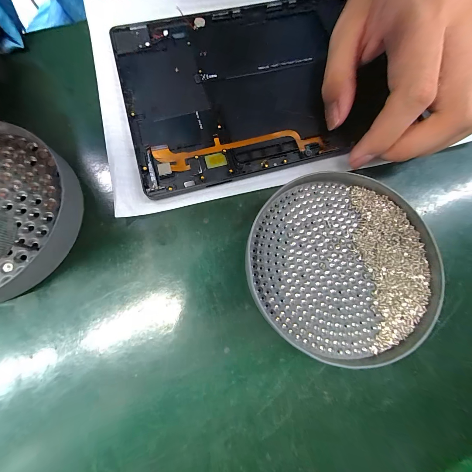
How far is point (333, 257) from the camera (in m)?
0.130
